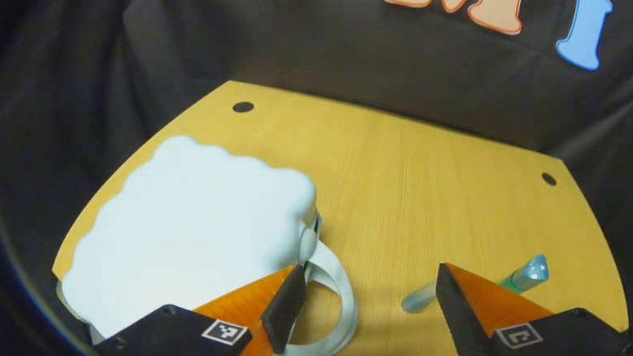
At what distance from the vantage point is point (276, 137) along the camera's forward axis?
1.863 ft

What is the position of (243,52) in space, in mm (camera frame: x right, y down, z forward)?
(-221, -379, 628)

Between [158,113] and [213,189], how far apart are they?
0.853 metres

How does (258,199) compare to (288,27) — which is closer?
(258,199)

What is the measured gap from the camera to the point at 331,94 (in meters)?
0.659

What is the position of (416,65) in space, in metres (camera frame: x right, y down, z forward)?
(0.221, -0.296, 0.520)

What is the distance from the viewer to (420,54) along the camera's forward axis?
493 mm

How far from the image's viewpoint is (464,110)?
0.569m

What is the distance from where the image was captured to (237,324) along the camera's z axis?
0.089 meters

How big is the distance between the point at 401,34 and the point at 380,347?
0.651 metres

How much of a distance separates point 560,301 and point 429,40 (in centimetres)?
68.2

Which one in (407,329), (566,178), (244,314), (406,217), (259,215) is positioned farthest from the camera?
(566,178)

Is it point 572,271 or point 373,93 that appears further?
point 373,93

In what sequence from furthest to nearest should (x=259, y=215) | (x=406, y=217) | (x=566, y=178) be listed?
(x=566, y=178)
(x=406, y=217)
(x=259, y=215)

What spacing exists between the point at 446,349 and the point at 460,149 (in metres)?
0.517

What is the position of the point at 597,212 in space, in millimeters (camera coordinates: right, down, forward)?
(844, 152, 447)

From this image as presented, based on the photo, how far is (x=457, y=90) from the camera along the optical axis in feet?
1.741

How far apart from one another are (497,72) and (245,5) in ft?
2.123

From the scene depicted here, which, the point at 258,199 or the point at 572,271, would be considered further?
the point at 572,271

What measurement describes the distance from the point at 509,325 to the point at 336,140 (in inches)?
21.08

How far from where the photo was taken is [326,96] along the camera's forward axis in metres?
0.672

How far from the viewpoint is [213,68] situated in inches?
27.53

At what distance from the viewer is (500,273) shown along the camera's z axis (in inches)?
13.32
